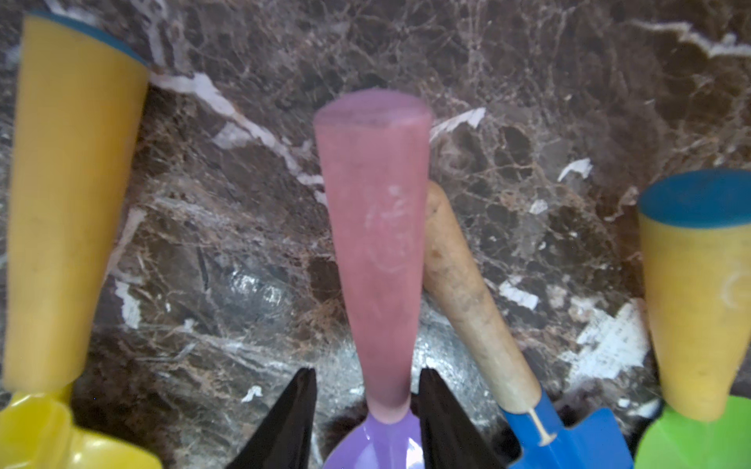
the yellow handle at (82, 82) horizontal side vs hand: left
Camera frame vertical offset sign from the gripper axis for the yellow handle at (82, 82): up
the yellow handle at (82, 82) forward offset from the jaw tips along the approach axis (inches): 0.7
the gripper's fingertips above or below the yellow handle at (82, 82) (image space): below
